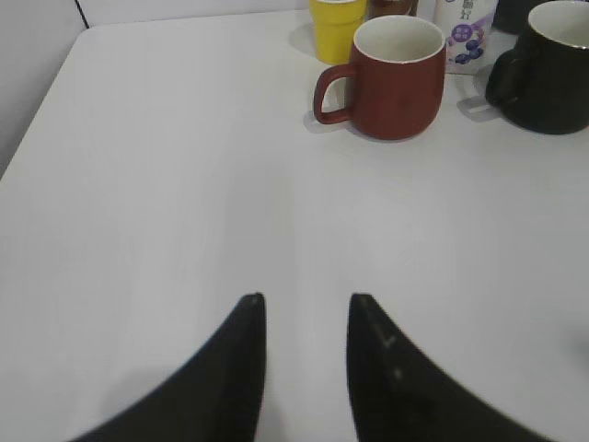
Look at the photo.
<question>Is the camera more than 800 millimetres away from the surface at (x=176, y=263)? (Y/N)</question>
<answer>N</answer>
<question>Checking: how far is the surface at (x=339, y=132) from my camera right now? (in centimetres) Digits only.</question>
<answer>44.0</answer>
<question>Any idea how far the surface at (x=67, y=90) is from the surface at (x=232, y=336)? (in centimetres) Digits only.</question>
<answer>51.0</answer>
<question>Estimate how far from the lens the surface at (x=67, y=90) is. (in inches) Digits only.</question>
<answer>20.2</answer>
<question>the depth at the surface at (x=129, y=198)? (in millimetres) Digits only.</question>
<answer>397</answer>
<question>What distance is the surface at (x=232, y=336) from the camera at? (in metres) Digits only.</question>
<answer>0.092</answer>
